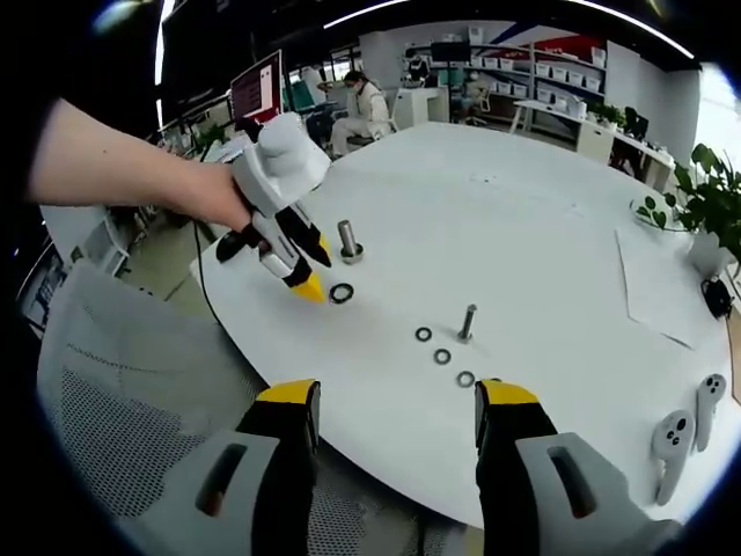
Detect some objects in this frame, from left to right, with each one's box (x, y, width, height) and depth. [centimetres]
black rubber ring: [329, 283, 25, 22]; 32.8 cm
metal bolt: [338, 220, 26, 44]; 36.3 cm
black rubber ring: [414, 327, 18, 15]; 27.5 cm
black rubber ring: [433, 349, 19, 16]; 25.3 cm
metal bolt: [457, 305, 20, 38]; 25.2 cm

